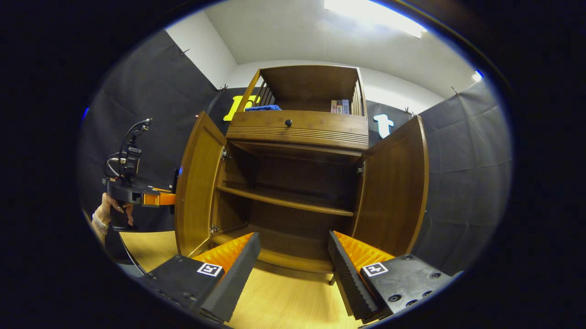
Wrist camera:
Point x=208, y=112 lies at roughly 1.101 meters from the camera.
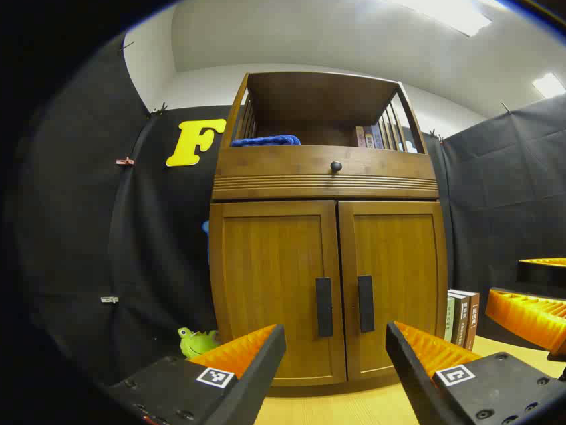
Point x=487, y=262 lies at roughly 0.691 meters from the camera.
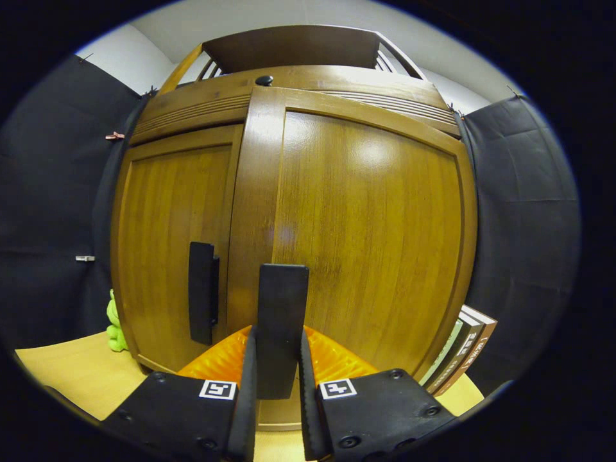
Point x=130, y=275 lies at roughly 0.237 meters from the camera.
